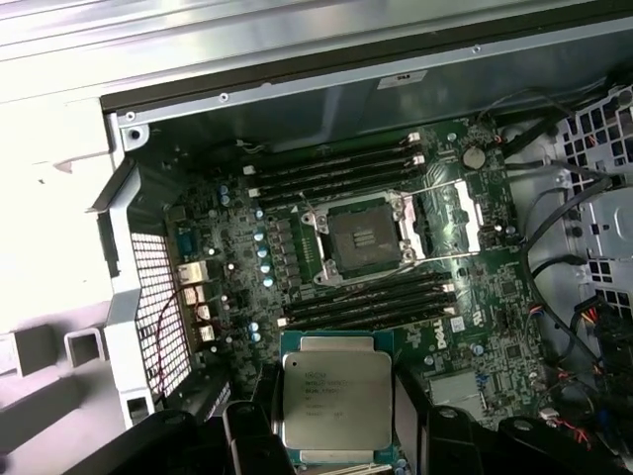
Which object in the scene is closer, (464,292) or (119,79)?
(119,79)

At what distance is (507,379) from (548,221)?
5.94 inches

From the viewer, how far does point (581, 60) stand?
271 millimetres

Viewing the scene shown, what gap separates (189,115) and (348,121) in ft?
0.46

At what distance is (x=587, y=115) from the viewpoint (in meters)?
0.33

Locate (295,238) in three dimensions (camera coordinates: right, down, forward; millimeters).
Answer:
(-17, -6, 355)

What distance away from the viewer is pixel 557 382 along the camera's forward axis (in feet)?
1.17

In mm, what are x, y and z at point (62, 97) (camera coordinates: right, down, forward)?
(-131, -77, 202)

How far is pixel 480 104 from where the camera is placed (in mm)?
334

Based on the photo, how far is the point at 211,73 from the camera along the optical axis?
203 mm

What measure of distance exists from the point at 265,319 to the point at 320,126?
17.3 cm

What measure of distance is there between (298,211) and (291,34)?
17.1 cm

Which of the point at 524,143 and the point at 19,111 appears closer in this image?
the point at 19,111

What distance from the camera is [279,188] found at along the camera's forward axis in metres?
0.35

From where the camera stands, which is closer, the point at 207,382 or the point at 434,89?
the point at 434,89

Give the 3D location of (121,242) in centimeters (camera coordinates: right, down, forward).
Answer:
(-10.8, -0.1, 21.8)

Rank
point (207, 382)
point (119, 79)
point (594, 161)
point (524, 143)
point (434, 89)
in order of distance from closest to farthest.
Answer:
point (119, 79) < point (434, 89) < point (207, 382) < point (594, 161) < point (524, 143)

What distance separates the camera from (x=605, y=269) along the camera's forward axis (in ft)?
1.14

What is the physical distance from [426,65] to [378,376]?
6.36 inches

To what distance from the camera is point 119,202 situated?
218 millimetres

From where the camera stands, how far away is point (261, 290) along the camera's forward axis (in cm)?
35.3

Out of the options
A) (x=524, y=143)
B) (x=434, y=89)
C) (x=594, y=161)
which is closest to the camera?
(x=434, y=89)

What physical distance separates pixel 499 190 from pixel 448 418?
0.30 m
